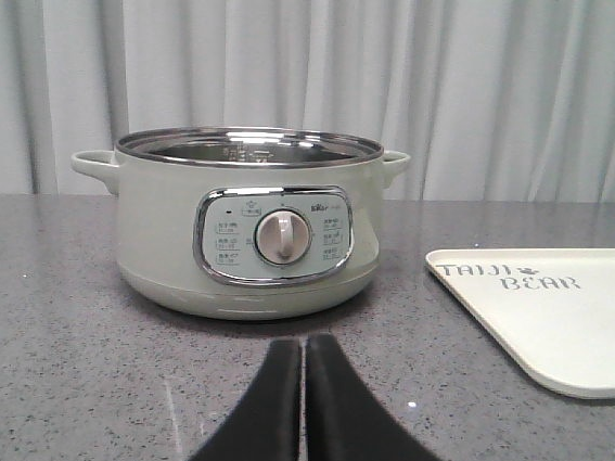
Tool tip moves 10 cm along its heading. Still short of the pot afterwards? Reply YES or NO. Answer: YES
Tool tip moves 60 cm along its heading. Still short of the tray afterwards? Reply YES or NO. Answer: NO
With respect to the gripper, is the pot located on the left or on the right? Answer: left
Please say if the tray is on the left or right of the tool. Answer: right
